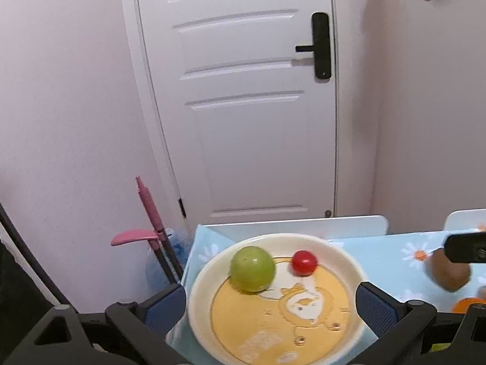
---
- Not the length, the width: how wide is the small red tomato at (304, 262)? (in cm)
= 3.5
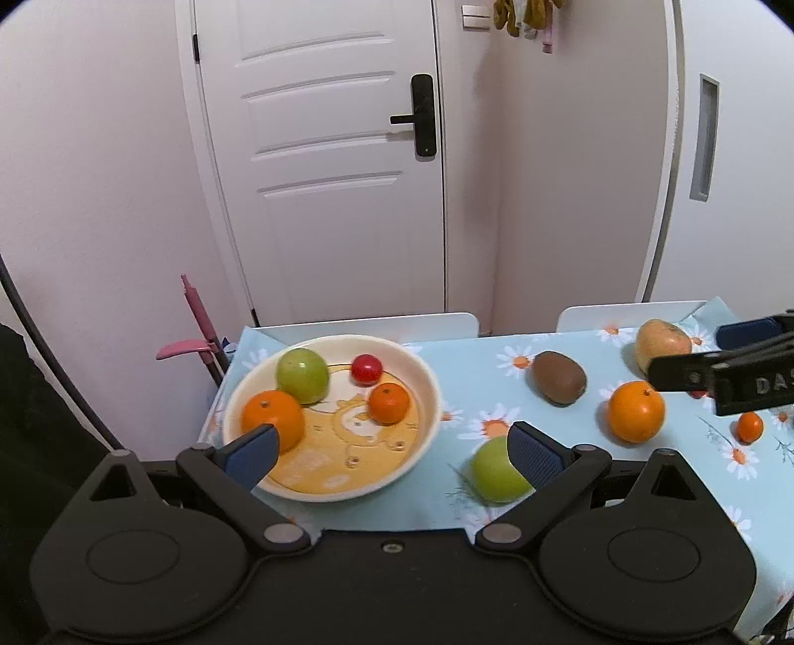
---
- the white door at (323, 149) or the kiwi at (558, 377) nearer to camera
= kiwi
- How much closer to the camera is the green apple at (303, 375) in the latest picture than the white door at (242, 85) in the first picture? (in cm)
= 75.3
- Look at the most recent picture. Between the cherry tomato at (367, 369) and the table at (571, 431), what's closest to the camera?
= table
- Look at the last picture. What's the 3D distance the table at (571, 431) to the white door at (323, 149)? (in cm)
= 109.2
